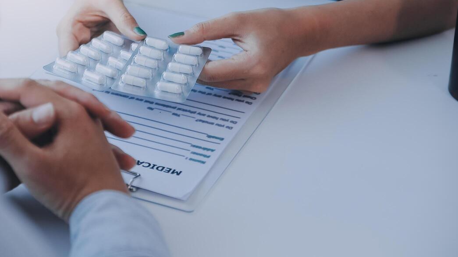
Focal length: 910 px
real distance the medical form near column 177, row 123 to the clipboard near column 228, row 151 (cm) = 5.8
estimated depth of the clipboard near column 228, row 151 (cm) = 79.9
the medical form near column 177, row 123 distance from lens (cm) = 82.8
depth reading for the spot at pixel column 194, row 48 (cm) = 85.7
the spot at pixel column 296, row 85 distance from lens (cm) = 88.9
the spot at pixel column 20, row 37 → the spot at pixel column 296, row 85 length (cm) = 29.6
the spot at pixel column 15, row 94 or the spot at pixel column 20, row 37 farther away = spot at pixel column 20, row 37
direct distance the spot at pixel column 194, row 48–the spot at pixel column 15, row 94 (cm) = 19.1
